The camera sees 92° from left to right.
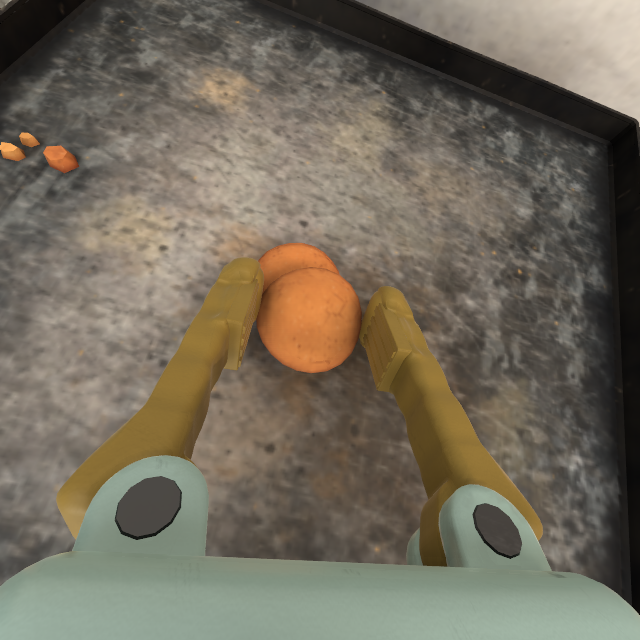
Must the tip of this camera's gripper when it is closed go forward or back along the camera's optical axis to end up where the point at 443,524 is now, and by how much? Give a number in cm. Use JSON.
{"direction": "back", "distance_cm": 7.3}

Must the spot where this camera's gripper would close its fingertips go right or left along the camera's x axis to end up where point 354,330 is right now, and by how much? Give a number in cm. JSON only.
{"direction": "right", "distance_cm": 1.8}

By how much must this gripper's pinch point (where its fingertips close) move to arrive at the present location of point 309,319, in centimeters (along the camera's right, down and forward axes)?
(-0.2, 0.7, -0.6)

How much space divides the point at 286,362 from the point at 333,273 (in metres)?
0.045

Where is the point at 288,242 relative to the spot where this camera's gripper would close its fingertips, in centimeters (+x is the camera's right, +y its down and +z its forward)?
(-1.5, -3.6, 3.7)

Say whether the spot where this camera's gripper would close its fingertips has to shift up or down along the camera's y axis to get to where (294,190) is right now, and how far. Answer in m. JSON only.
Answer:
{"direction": "up", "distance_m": 0.071}

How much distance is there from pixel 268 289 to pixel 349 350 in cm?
4.4

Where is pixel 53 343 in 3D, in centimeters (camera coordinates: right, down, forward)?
(-11.9, 1.1, 13.6)

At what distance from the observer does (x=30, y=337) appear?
136mm

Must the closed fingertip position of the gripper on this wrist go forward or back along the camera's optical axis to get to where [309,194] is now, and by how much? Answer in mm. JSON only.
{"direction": "forward", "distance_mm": 50}

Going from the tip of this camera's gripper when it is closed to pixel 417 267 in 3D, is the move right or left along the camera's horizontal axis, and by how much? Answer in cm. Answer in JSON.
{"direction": "right", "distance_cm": 6.0}

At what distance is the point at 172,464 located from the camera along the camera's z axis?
55 mm

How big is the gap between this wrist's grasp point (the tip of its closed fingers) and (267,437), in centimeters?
6.4

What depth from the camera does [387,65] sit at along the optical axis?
0.237m

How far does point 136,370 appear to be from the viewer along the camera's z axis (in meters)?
0.138

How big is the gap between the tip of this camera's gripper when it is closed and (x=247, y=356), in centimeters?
4.3

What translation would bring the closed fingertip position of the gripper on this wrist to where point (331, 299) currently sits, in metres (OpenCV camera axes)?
(0.007, -0.002, -0.004)

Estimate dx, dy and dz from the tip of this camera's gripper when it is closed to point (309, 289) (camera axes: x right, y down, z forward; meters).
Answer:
(-0.002, -0.006, -0.006)

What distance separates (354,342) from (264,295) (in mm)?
45

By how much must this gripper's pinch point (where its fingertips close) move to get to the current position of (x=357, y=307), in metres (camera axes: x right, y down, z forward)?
(0.019, 0.002, 0.001)
